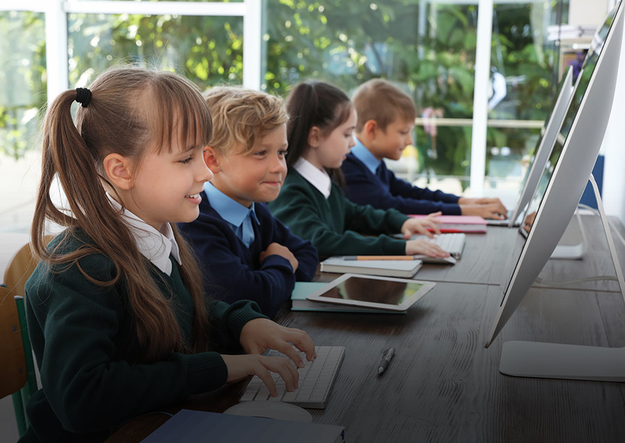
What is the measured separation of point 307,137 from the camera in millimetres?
2029

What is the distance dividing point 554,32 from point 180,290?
129 inches

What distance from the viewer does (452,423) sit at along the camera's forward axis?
816 mm

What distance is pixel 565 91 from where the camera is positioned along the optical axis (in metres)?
1.79

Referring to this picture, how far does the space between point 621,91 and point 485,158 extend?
2.61m

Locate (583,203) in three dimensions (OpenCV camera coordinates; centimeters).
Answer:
(111, -8, 266)

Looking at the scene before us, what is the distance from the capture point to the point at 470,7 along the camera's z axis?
193 inches

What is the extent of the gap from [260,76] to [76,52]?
149cm

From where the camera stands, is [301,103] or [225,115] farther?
[301,103]

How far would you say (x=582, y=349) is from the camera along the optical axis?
1044 millimetres

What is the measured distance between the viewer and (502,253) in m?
1.89

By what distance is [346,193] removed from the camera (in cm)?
256

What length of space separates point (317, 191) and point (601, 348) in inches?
44.2

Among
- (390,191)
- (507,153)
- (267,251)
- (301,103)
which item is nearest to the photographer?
(267,251)

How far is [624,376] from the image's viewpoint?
37.5 inches

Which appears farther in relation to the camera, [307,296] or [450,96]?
[450,96]

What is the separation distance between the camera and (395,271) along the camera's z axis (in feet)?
5.14

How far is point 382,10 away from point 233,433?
4744mm

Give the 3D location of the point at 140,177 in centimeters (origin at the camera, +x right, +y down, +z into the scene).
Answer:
(-26, -7, 97)

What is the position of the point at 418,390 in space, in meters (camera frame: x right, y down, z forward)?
(0.15, 0.24, 0.91)

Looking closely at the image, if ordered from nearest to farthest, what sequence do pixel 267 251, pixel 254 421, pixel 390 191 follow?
1. pixel 254 421
2. pixel 267 251
3. pixel 390 191

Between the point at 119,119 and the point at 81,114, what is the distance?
0.20 ft

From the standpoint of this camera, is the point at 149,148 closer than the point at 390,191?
Yes
